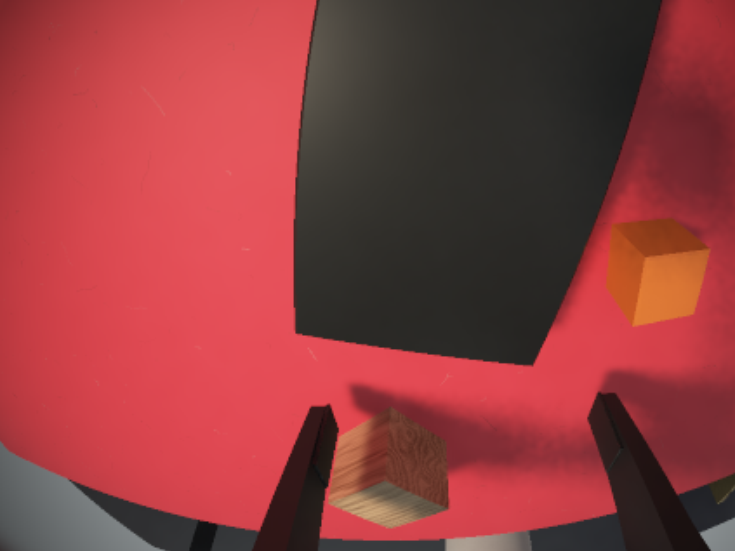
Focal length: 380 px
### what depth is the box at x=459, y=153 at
7.1cm

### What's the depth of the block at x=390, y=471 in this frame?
12.6cm

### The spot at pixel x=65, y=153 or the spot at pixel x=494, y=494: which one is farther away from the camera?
the spot at pixel x=494, y=494

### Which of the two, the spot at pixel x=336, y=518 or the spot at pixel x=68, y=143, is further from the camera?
the spot at pixel x=336, y=518

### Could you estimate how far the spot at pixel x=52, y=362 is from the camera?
18.4cm

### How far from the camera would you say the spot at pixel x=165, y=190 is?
11.3cm

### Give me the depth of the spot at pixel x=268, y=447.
18.3cm

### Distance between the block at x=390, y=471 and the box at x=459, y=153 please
11.2cm

